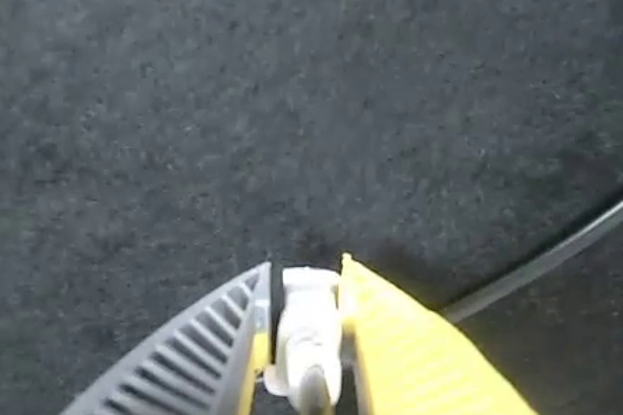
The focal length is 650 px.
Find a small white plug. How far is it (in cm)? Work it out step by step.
Location: (309, 341)
Edge pixels: (276, 339), (340, 341)
Span in pixels = sqrt((340 - 276)**2 + (341 - 339)**2) = 64 px
Real span ~ 1.1 cm
Distance = focal length * real span / span in pixels = 650 * 1.1 / 64 = 11.2 cm
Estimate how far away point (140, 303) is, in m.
0.14
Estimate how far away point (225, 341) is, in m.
0.11
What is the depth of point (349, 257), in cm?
13.4
